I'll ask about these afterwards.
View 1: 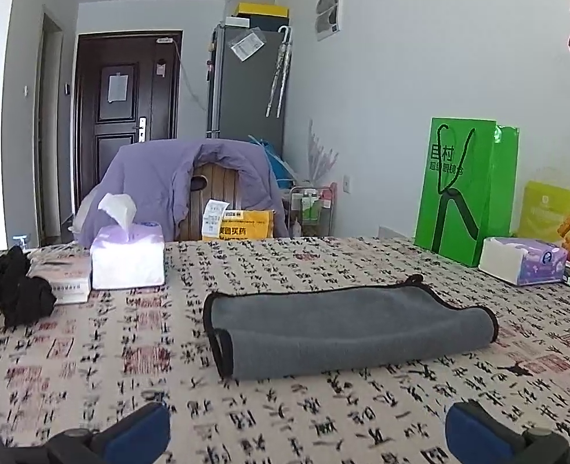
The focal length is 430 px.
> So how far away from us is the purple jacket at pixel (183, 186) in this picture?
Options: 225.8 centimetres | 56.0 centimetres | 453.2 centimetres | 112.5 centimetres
112.5 centimetres
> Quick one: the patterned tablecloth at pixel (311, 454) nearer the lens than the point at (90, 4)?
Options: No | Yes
Yes
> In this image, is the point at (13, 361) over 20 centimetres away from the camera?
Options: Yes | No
Yes
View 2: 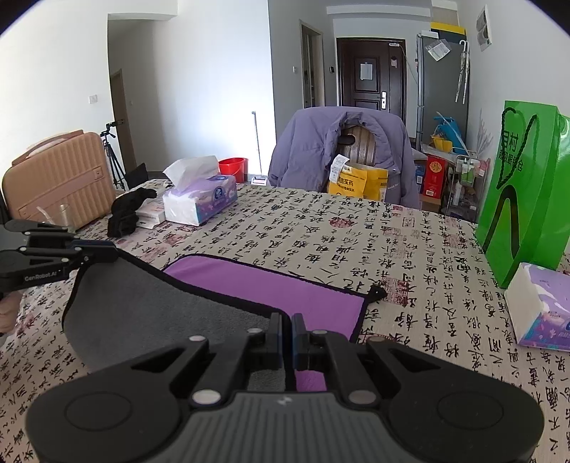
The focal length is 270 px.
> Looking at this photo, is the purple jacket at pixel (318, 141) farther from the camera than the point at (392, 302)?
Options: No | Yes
Yes
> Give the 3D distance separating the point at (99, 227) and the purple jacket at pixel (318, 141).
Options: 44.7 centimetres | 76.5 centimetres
76.5 centimetres
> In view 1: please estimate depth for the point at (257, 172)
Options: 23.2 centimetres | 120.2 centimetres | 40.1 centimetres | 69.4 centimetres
120.2 centimetres
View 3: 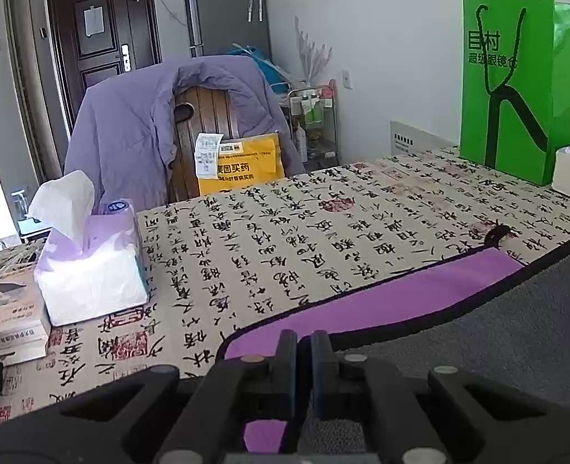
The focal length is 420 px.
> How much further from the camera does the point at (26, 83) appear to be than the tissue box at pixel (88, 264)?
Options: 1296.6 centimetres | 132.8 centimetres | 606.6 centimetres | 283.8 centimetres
283.8 centimetres
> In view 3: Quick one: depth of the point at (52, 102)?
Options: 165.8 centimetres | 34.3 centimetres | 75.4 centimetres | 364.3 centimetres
364.3 centimetres
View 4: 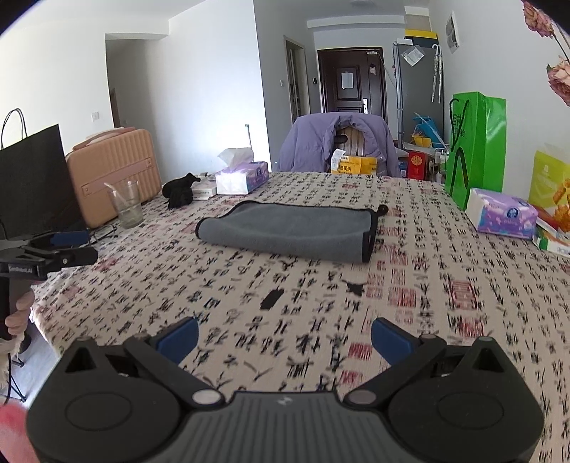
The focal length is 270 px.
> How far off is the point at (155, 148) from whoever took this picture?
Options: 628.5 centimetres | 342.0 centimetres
342.0 centimetres
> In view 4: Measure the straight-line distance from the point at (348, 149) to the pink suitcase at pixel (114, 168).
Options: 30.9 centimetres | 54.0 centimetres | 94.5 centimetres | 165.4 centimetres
94.5 centimetres
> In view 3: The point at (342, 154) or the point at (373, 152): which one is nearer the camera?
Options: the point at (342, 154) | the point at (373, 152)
the point at (373, 152)
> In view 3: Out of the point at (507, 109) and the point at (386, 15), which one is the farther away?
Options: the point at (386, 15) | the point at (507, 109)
the point at (386, 15)
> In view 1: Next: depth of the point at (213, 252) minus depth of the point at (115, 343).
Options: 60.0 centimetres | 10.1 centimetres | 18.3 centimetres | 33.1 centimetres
33.1 centimetres
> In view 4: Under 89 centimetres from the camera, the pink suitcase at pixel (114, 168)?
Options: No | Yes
Yes
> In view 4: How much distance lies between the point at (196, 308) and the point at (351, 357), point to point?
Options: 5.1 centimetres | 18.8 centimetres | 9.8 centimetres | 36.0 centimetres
18.8 centimetres
